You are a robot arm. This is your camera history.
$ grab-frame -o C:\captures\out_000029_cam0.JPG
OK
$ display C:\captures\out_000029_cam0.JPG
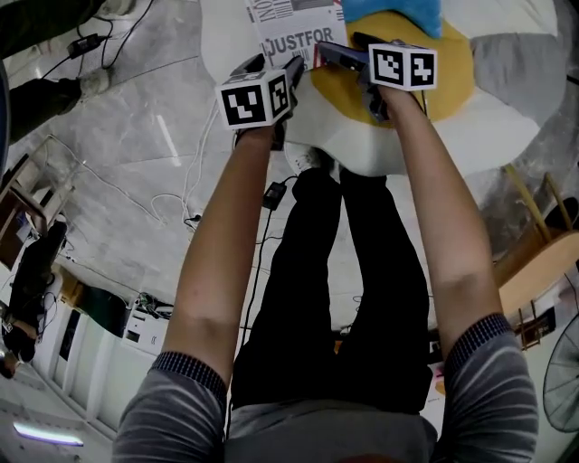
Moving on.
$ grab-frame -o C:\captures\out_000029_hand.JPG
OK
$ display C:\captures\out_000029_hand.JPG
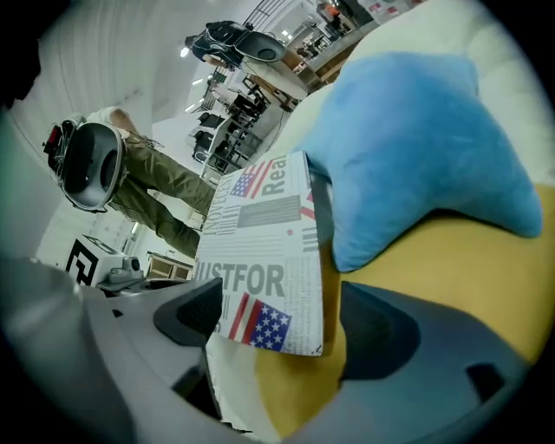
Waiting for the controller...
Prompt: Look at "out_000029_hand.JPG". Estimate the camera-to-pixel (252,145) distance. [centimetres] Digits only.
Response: 229

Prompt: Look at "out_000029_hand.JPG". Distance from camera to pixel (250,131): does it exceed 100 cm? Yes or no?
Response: yes

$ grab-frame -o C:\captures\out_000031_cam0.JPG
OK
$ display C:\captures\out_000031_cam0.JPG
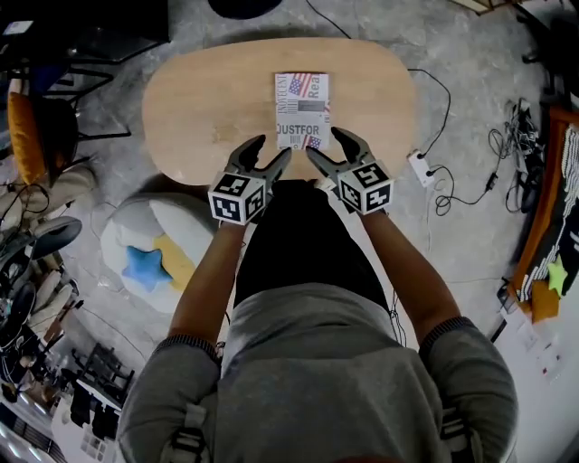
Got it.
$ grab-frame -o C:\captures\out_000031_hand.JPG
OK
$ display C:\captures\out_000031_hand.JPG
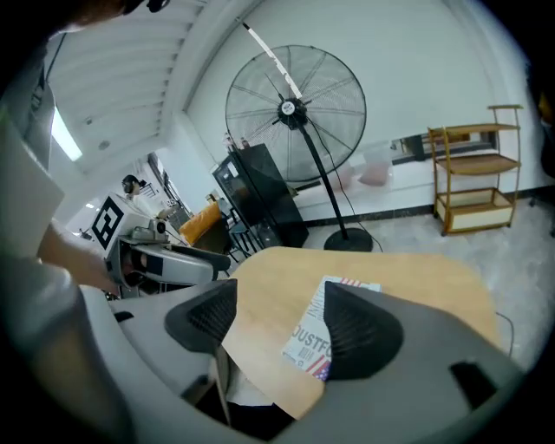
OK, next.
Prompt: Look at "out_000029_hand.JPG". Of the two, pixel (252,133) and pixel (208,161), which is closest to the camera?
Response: pixel (252,133)

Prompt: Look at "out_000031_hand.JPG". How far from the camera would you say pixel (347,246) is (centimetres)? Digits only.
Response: 91

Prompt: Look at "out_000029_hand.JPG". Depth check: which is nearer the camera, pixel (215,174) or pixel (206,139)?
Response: pixel (206,139)

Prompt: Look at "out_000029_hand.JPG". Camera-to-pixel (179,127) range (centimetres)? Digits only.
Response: 325

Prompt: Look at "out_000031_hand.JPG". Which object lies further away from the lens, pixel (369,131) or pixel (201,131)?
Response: pixel (201,131)

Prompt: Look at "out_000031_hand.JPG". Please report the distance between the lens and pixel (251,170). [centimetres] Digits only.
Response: 91

